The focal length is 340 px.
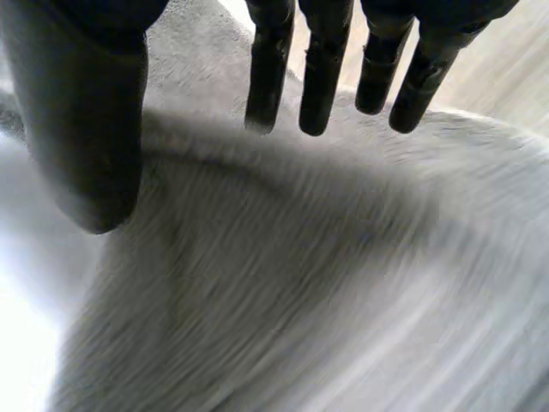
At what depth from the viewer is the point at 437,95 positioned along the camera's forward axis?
0.615m

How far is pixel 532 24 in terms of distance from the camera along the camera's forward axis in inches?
21.15

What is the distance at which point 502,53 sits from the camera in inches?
21.99

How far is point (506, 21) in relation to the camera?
22.04 inches

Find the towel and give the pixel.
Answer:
(300,284)
